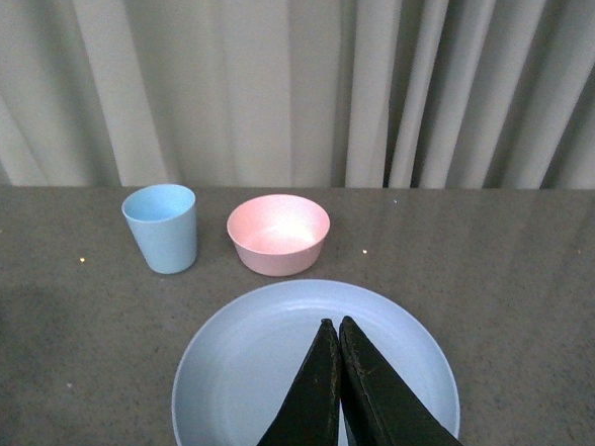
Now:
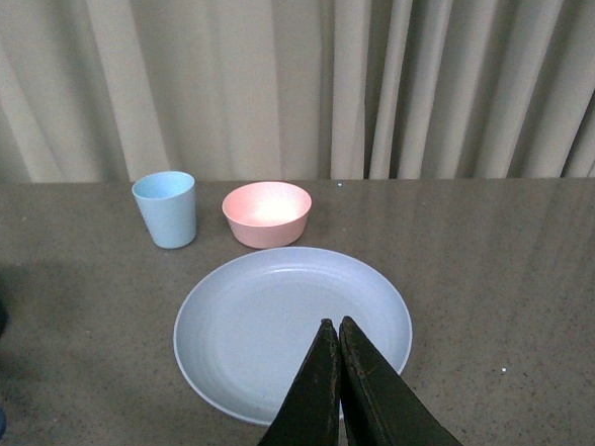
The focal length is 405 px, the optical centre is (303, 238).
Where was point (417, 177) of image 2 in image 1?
[442, 186]
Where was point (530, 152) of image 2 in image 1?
[568, 160]
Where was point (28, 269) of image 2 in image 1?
[2, 298]
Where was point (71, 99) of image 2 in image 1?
[53, 94]
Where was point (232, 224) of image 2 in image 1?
[238, 247]
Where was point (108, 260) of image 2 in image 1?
[96, 287]
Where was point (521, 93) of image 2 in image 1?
[567, 96]
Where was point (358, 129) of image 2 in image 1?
[380, 134]
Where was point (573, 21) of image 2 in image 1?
out of view
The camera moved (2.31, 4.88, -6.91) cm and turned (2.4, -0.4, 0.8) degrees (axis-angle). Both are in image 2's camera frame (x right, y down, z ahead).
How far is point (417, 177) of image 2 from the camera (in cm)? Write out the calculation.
In image 1: (442, 186)
Lens distortion: small
Corrected for the turn = (442, 186) rotated by (-2.4, 0.4, -0.8) degrees = (444, 201)
Disparity in x = 444 - 417 = 27 px
Pixels from centre = 444 - 303 = 141 px
Depth = (focal length × move right - pixels from centre × move ahead) / disparity = (405 × 2.31 - 141 × (-6.91)) / 27 = (935.55 - (-974.31)) / 27 = 1909.86 / 27 = 70.7 cm
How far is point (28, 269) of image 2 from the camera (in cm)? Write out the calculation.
In image 1: (2, 298)
Lens distortion: small
Corrected for the turn = (2, 298) rotated by (-2.4, 0.4, -0.8) degrees = (5, 319)
Disparity in y = 319 - 269 = 50 px
Pixels from centre = 319 - 238 = 81 px
Depth = (focal length × move down - pixels from centre × move ahead) / disparity = (405 × 4.88 - 81 × (-6.91)) / 50 = (1976.4 - (-559.71)) / 50 = 2536.11 / 50 = 50.7 cm
